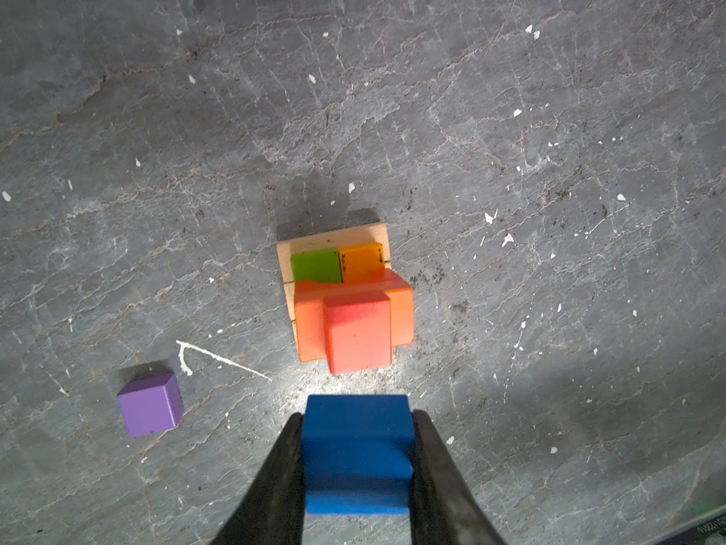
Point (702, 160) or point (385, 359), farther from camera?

point (702, 160)

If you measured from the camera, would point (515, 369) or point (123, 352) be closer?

point (123, 352)

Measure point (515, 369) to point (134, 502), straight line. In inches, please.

12.3

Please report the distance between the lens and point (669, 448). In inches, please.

13.3

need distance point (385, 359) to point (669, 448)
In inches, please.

15.6

